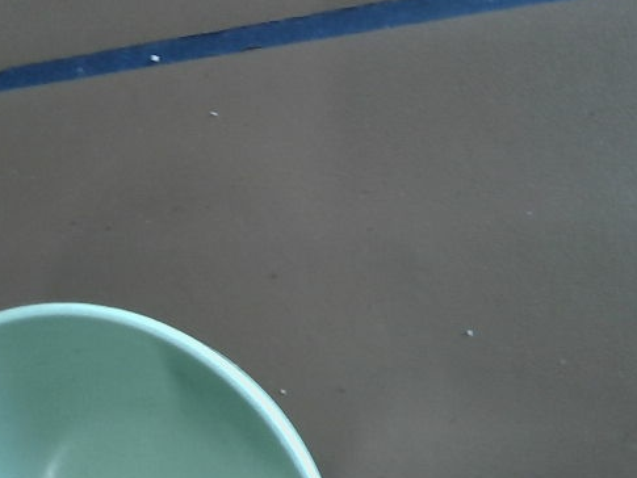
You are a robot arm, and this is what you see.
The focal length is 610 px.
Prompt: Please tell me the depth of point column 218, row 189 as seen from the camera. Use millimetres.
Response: 270 mm

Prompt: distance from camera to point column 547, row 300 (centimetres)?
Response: 23 cm

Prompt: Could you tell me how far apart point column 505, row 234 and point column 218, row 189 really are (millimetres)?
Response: 122 mm

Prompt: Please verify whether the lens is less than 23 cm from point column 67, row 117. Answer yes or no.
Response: No

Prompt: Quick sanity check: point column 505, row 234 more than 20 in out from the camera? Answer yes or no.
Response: No

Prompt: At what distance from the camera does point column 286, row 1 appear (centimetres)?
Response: 27 cm

